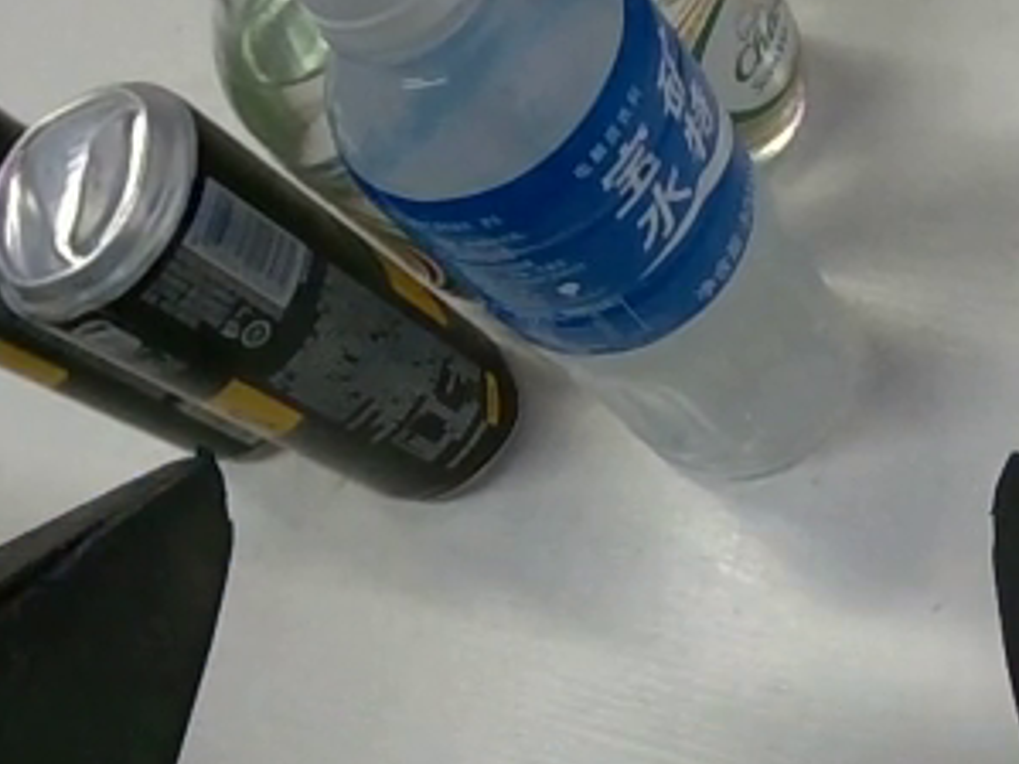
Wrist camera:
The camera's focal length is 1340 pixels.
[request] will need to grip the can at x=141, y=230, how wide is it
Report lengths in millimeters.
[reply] about 52 mm
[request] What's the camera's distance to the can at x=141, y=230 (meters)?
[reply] about 0.266 m
